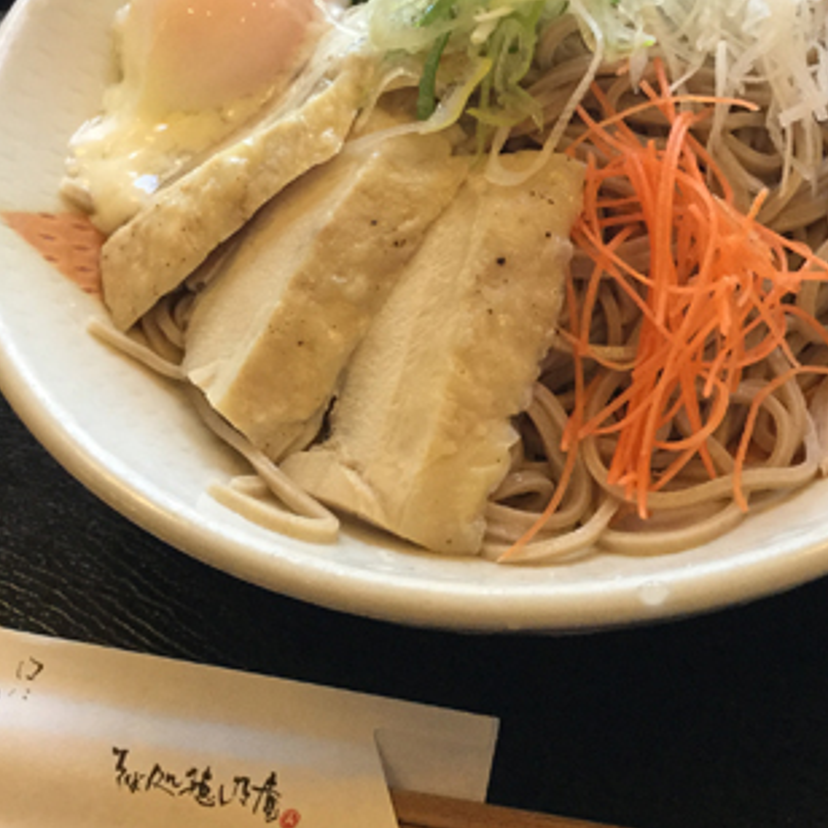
The estimated depth of the sliced chicken piece at (452,364) from the camera is 22.5 centimeters.
